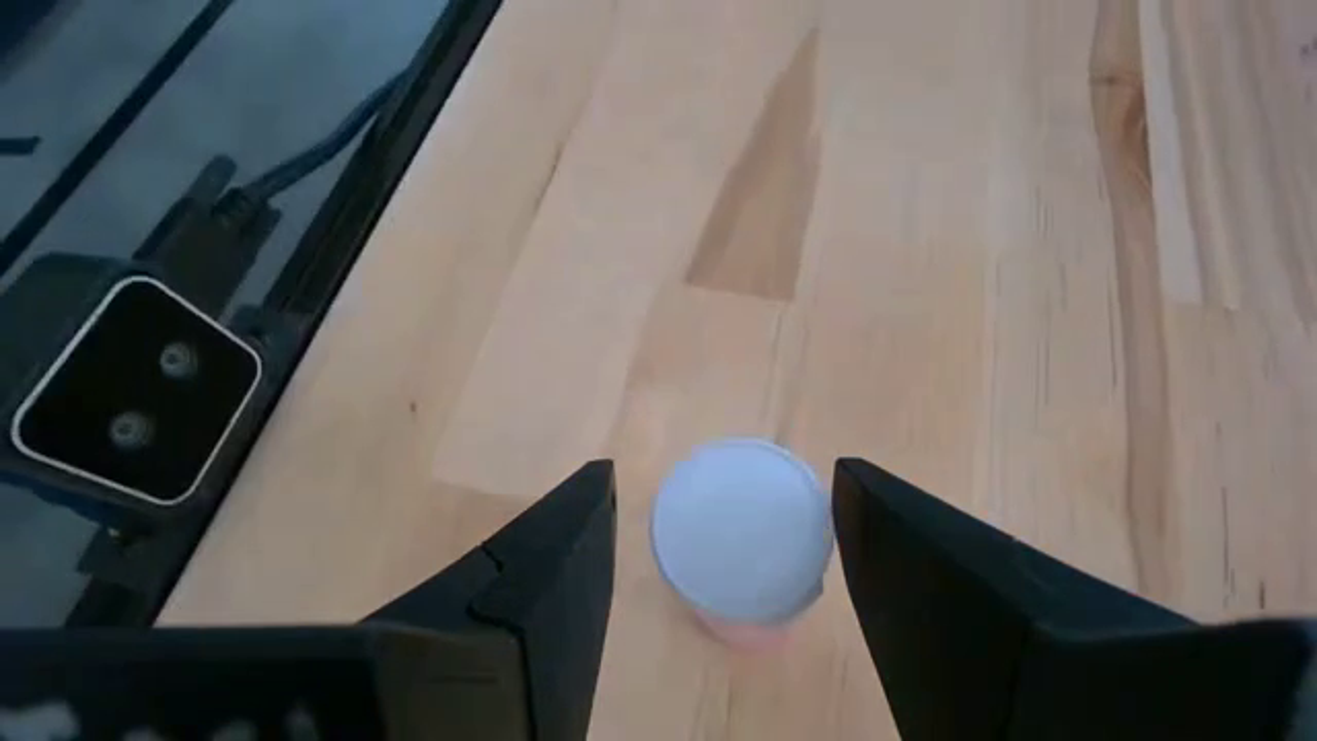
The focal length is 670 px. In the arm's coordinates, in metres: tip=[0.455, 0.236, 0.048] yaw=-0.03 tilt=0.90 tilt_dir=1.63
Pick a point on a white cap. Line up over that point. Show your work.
White cap: at (743, 517)
Where the gripper would land: (736, 483)
Error right in the picture ≈ 0.001 m
Error up in the picture ≈ -0.009 m
Picture right, in the arm's axes = (cos(yaw), sin(yaw)) = (cos(-0.03), sin(-0.03)) = (1.000, -0.030)
Picture up, in the arm's axes = (-sin(yaw), cos(yaw)) = (0.030, 1.000)
Move = error right × picture right + error up × picture up = 0.001 × (1.000, -0.030) + (-0.009) × (0.030, 1.000) = (0.001, -0.009) m
Goal = tip + move = (0.455, 0.236) + (0.001, -0.009) = (0.456, 0.227) m
Distance to move = √(0.001² + (-0.009)²) = 0.009 m
Lined up before the move (within 0.02 m)? 0.009 < 0.02, so yes
